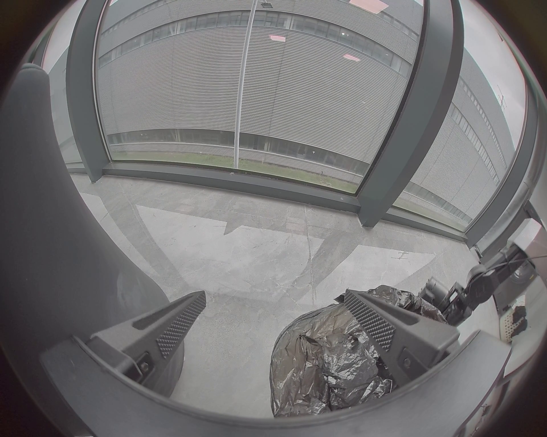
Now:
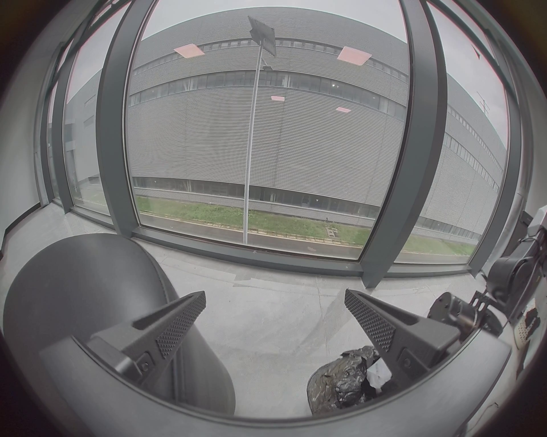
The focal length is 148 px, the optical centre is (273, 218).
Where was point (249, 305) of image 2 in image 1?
[219, 231]
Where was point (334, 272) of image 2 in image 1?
[327, 203]
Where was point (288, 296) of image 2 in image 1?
[268, 224]
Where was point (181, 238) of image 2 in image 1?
[151, 165]
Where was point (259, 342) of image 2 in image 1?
[225, 275]
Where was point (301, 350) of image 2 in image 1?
[280, 289]
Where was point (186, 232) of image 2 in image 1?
[157, 158]
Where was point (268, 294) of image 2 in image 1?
[244, 220]
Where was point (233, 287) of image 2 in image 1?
[202, 211]
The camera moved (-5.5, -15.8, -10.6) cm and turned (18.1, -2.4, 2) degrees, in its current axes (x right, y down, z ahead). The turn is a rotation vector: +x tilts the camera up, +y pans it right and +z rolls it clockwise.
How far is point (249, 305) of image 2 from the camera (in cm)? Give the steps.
Match in image 1: (219, 231)
Lens distortion: too large to triangulate
Estimated depth: about 52.8 cm
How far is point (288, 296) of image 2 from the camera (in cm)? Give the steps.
Match in image 1: (268, 224)
Lens distortion: too large to triangulate
Estimated depth: about 58.7 cm
